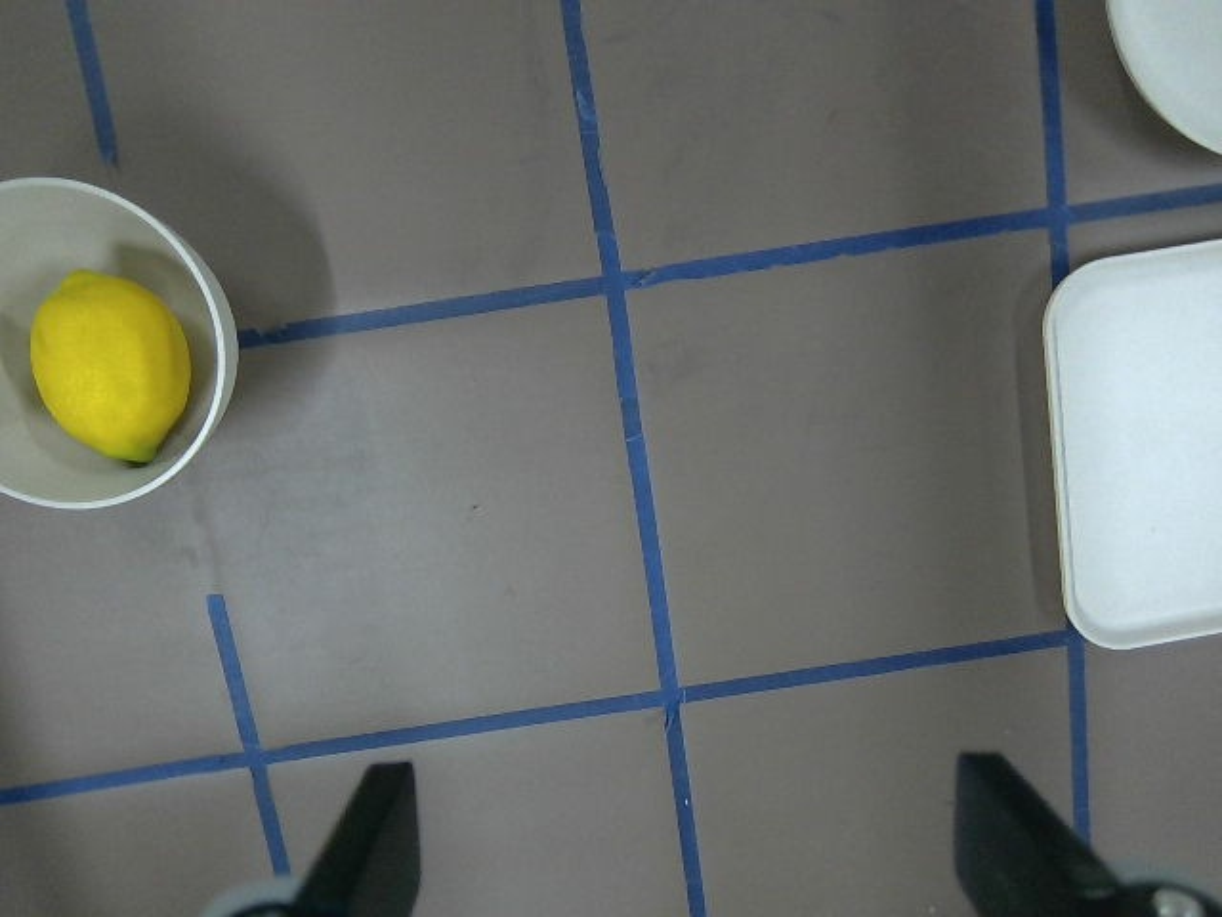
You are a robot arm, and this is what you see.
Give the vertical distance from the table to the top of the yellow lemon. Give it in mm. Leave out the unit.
64
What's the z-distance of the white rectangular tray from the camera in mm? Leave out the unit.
483
